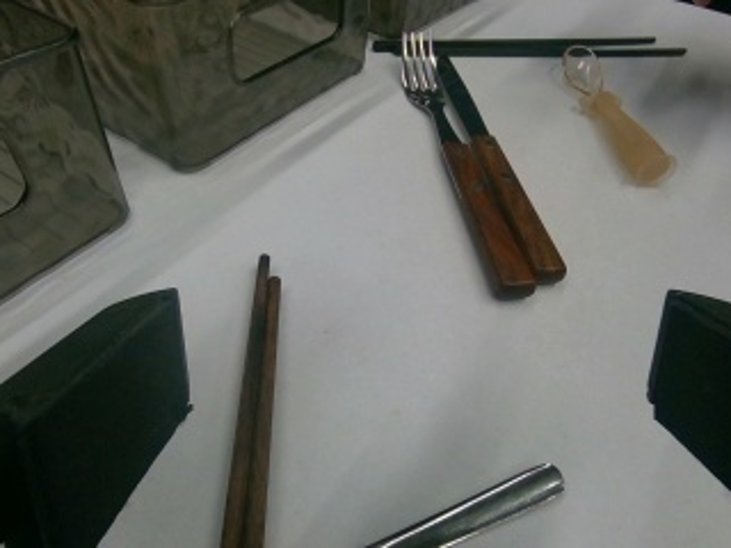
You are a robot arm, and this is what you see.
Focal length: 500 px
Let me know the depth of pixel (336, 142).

about 25.9 cm

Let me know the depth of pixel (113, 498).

about 7.1 cm

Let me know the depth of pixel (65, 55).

about 15.3 cm

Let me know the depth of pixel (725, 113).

about 32.9 cm

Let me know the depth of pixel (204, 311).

about 18.1 cm

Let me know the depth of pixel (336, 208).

about 22.5 cm

